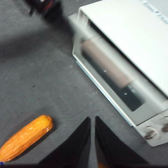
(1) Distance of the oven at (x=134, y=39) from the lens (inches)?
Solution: 13.8 inches.
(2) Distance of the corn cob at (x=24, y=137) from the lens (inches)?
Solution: 14.0 inches.
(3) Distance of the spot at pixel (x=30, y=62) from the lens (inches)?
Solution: 19.9 inches.
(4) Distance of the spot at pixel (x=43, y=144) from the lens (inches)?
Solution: 15.5 inches.
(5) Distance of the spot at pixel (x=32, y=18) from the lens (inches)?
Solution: 23.8 inches.
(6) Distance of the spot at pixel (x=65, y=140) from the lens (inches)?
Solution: 16.1 inches.
